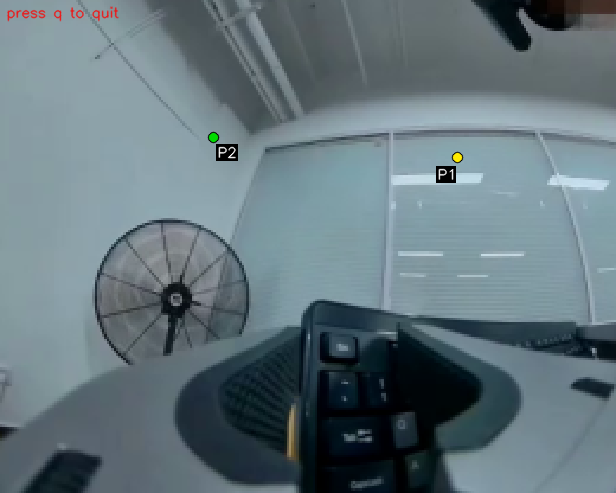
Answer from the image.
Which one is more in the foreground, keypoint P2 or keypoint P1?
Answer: keypoint P1
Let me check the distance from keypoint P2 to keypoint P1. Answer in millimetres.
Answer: approximately 1401 mm
